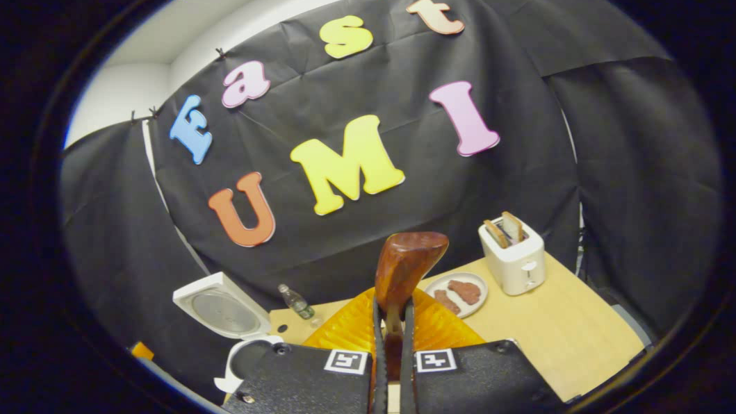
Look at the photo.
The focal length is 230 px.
The spot at 311,287 further away than the spot at 465,90?
Answer:
yes
What's the camera's distance to the spot at 540,160? Tell me briefly.
Answer:
It's roughly 65.2 centimeters from the lens.
Please verify whether the lens is less than 29 centimeters from the spot at 333,58.
Answer:
no
Estimate the camera's range to the spot at 321,58. Tell me briefly.
Answer:
Around 68.4 centimeters.
Relative to the spot at 516,289, how far back does the spot at 235,74 sit? Tell me briefly.
Answer:
Approximately 26.0 centimeters.
What distance is there between the spot at 333,58 and the spot at 235,74? Tell me briefly.
Answer:
44.7 centimeters
